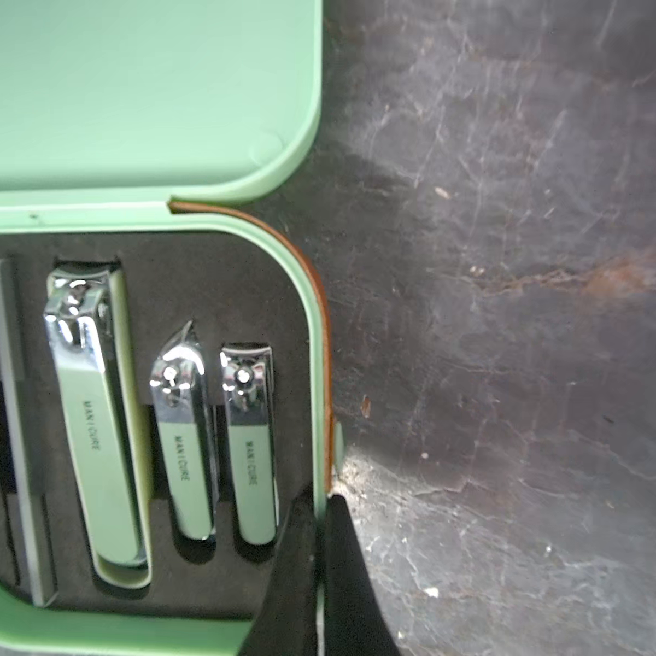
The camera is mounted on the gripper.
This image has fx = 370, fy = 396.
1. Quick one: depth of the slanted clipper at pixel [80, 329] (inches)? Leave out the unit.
3.4
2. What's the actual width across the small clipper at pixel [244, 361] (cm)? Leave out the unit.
1.1
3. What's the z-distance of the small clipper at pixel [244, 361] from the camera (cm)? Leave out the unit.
9.0
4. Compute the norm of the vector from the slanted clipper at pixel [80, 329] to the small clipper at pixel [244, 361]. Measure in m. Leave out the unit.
0.038
